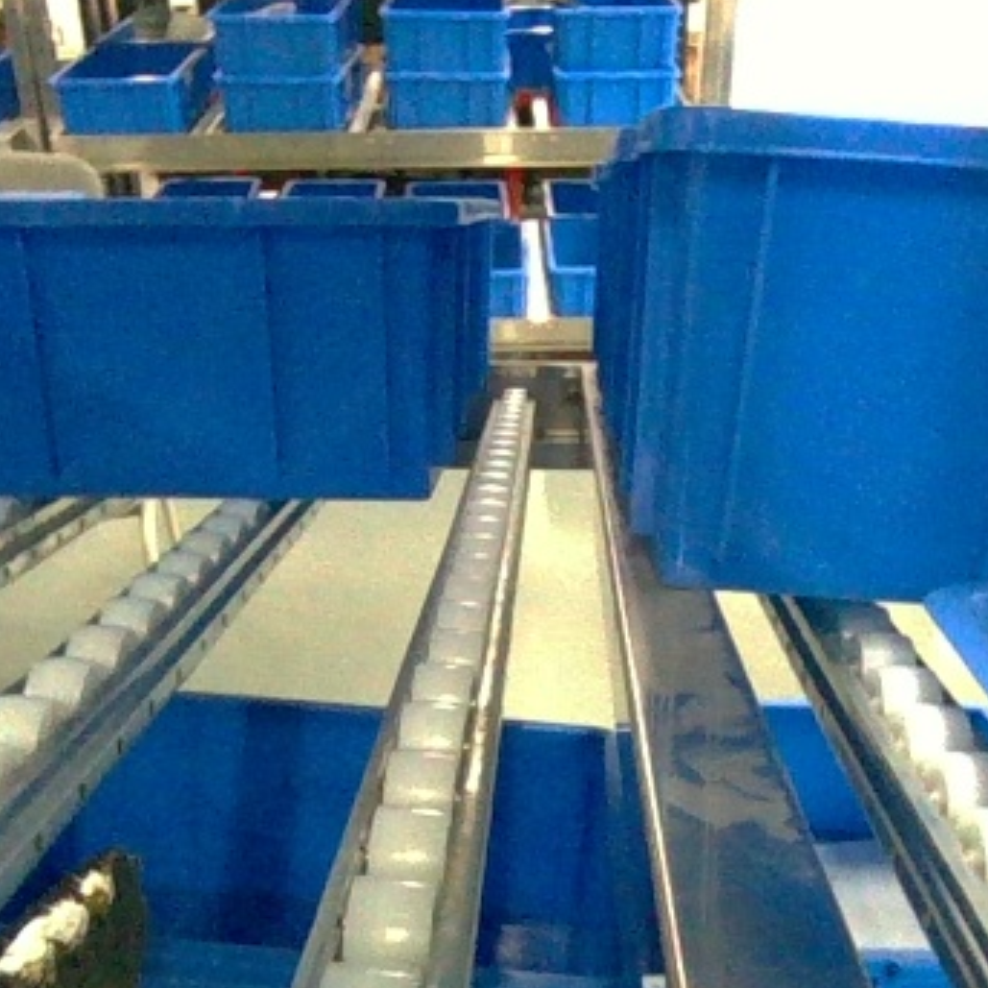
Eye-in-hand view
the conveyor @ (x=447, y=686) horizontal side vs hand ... left
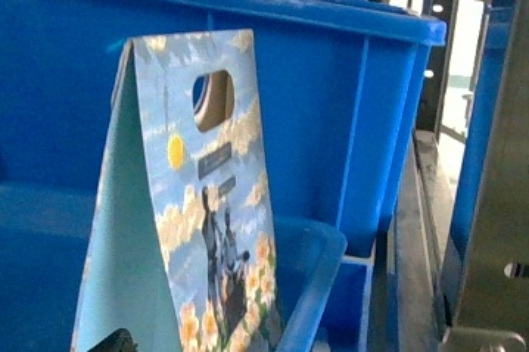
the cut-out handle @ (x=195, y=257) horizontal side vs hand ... left
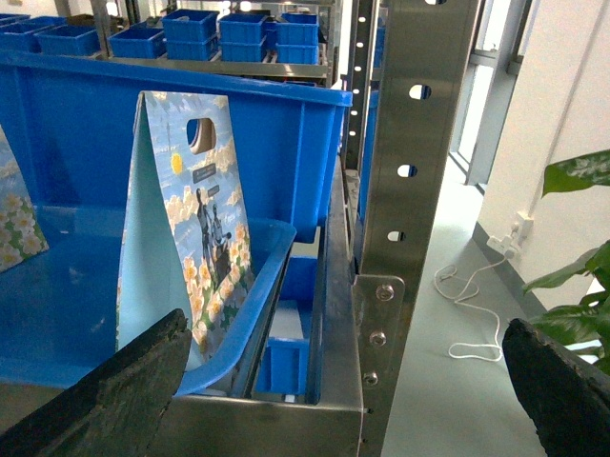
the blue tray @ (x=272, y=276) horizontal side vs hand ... left
